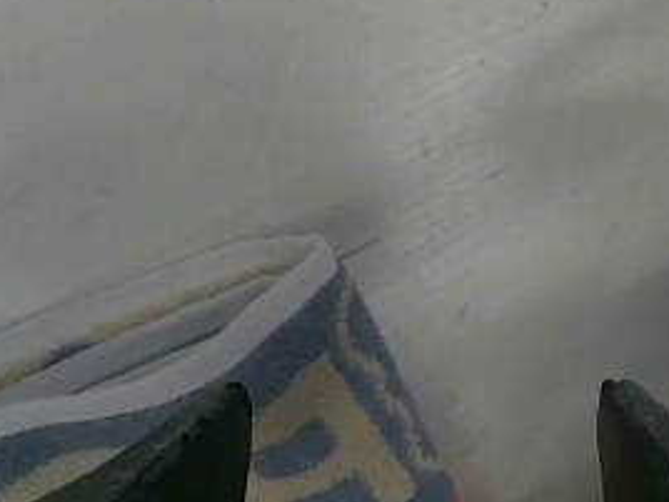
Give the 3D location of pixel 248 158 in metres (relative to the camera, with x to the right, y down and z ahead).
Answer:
(-0.017, -0.019, 0.205)

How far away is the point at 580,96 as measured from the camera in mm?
212

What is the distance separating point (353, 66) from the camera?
0.202 metres

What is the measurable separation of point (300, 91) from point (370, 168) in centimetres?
2.2

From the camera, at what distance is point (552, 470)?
0.785ft

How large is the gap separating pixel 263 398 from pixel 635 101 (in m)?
0.105

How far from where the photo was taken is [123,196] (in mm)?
203

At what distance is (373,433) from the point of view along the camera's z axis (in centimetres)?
20.0

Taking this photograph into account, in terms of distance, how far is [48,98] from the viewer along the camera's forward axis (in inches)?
7.69

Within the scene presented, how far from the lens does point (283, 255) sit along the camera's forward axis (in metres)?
0.212

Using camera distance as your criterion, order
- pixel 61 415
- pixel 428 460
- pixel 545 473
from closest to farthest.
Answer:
pixel 61 415 → pixel 428 460 → pixel 545 473

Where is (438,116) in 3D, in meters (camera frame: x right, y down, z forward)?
(0.023, -0.029, 0.208)

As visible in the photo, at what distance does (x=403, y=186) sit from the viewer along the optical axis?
0.693 ft

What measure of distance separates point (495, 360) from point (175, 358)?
73 millimetres

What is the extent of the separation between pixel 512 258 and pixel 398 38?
5.7 centimetres

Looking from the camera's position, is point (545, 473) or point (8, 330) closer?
point (8, 330)

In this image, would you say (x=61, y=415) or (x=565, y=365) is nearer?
(x=61, y=415)

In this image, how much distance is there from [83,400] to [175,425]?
7.7 centimetres

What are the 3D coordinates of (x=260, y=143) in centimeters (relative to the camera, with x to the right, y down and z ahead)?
(-1.4, -2.2, 20.4)

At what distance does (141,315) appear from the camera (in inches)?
8.31

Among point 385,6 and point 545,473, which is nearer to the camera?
point 385,6

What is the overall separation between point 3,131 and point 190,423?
0.095 meters

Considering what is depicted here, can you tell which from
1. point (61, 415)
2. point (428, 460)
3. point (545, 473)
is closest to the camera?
point (61, 415)
